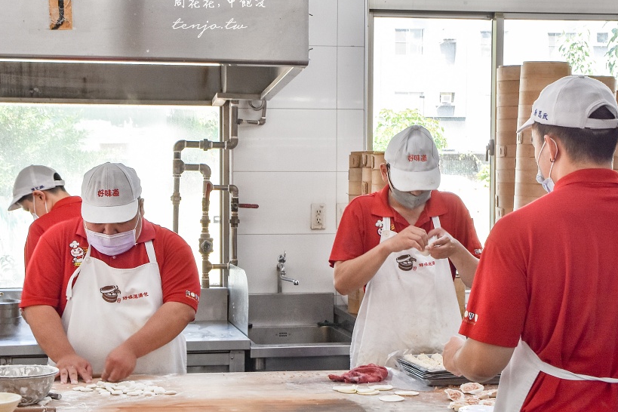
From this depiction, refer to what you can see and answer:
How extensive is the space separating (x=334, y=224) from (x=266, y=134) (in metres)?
0.68

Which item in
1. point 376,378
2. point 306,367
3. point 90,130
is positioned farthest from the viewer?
point 90,130

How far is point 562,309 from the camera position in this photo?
1591 mm

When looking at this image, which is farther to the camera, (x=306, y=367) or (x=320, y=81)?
(x=320, y=81)

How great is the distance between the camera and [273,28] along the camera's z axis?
2.34 meters

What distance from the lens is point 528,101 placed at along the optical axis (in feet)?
12.0

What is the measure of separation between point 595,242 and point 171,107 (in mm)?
3194

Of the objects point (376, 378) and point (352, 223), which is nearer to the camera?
point (376, 378)

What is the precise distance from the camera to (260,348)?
3586mm

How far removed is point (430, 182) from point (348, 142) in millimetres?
1596

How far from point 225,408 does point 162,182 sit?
8.05ft

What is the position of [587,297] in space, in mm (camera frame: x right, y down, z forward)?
(592, 195, 1589)

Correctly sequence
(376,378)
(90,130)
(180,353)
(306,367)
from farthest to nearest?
1. (90,130)
2. (306,367)
3. (180,353)
4. (376,378)

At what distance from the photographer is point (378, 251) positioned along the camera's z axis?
2802mm

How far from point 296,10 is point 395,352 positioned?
4.42ft

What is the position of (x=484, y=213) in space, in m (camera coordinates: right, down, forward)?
(1.14, 0.05, 4.86)

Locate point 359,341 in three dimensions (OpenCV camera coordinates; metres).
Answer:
(0.21, 0.57, 3.12)

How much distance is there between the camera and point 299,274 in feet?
14.7

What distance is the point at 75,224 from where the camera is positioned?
280 centimetres

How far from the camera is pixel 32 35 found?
2206 mm

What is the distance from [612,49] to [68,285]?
3868 mm

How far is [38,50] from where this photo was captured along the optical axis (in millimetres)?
2207
